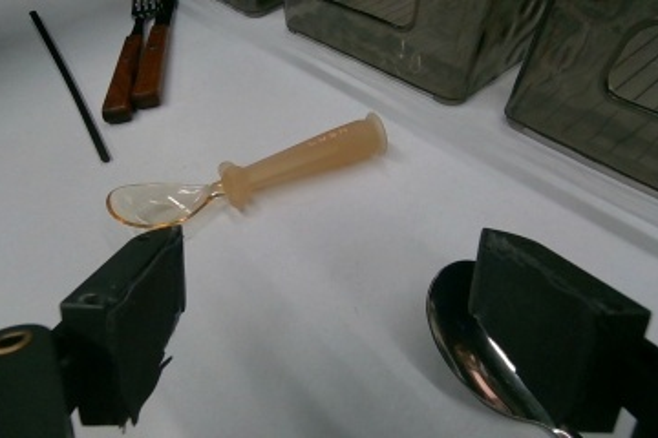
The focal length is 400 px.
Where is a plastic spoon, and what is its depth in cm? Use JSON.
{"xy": [150, 205], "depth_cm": 18.9}
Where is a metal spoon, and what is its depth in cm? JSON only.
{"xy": [472, 354], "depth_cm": 11.4}
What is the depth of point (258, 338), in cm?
14.1
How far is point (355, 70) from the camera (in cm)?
24.7
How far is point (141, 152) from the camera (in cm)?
21.7
